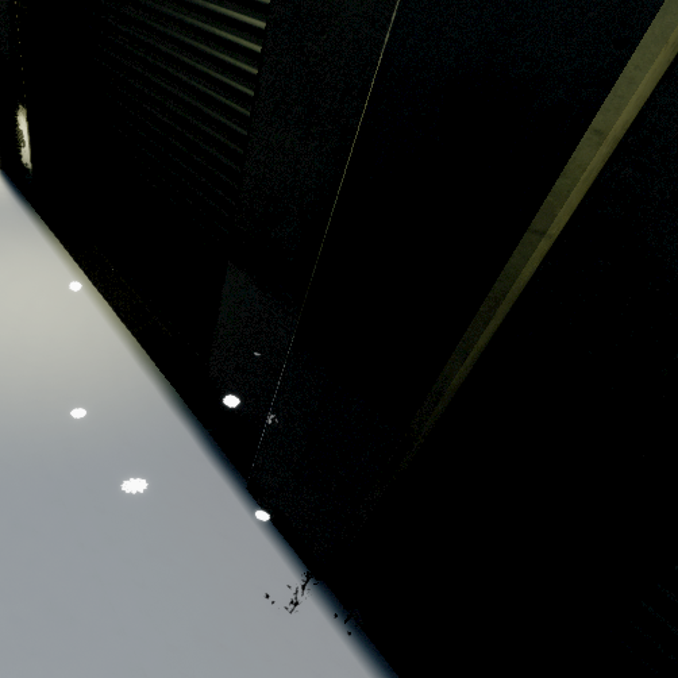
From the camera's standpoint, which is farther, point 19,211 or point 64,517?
point 19,211

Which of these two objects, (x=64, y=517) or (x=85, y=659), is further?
(x=64, y=517)

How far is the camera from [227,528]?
3.14 meters

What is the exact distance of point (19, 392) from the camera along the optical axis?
348 cm

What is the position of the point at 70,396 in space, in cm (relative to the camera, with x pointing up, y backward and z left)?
(-52, -364, 241)

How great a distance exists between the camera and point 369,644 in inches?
111

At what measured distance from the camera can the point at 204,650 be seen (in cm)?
246

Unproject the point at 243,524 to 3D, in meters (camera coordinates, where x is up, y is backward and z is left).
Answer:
(-1.45, -3.22, 0.75)

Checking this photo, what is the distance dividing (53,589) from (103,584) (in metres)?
0.28

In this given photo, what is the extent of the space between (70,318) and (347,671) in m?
4.19

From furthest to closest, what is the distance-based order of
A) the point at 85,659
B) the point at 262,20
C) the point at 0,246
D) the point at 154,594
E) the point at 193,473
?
the point at 0,246 > the point at 193,473 > the point at 262,20 > the point at 154,594 > the point at 85,659

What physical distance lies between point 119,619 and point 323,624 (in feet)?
4.31

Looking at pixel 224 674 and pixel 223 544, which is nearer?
pixel 224 674

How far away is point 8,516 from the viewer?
268 cm

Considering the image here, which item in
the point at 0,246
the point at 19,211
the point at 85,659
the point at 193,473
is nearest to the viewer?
the point at 85,659

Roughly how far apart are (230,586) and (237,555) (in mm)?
226

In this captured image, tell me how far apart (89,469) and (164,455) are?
1.85ft

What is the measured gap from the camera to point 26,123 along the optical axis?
235 inches

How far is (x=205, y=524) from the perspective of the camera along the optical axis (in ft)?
10.2

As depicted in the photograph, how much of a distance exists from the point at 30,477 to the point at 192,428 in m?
1.28

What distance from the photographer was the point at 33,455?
3074 millimetres

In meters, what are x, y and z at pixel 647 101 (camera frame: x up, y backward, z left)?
(0.76, -1.54, -0.99)

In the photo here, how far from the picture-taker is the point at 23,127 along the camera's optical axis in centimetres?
610
